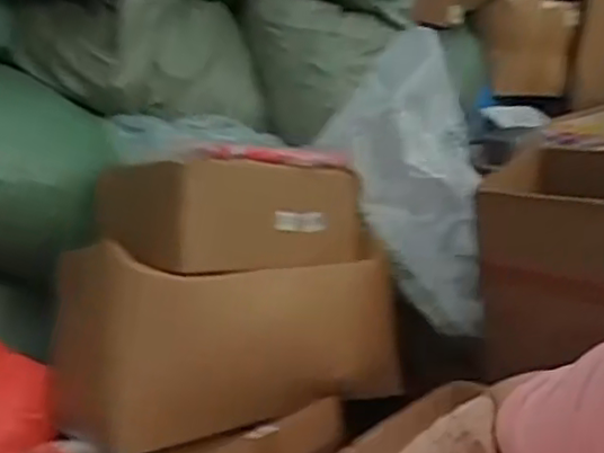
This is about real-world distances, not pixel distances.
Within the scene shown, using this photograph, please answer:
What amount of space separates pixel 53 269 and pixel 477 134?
0.968 meters

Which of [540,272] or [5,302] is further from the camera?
[5,302]

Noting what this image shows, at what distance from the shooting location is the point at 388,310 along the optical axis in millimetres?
1286

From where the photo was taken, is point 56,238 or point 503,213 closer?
point 503,213

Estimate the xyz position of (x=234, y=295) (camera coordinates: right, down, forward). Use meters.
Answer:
(-0.100, 0.103, 1.090)

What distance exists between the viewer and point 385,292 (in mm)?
1291

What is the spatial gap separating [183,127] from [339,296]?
427 mm

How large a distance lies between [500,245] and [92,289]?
24.95 inches

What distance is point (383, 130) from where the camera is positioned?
1258 millimetres

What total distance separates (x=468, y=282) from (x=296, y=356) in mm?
373

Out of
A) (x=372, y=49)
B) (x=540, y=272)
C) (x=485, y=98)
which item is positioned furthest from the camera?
(x=485, y=98)

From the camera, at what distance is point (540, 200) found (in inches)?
42.15

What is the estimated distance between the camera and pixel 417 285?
1.417 metres

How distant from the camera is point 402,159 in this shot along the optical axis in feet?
4.226

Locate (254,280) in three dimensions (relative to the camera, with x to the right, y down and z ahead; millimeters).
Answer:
(-72, 80, 1096)

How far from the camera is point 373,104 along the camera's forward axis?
125.6 centimetres

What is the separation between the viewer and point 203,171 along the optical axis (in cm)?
110.2

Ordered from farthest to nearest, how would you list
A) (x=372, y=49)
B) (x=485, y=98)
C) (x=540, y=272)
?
(x=485, y=98) > (x=372, y=49) > (x=540, y=272)

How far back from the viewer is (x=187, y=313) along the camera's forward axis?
1075 mm

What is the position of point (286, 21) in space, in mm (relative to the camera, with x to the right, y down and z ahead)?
(-32, -435, 1548)

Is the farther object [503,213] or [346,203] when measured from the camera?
[346,203]

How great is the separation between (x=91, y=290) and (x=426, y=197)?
0.610 m

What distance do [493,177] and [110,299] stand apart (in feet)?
2.028
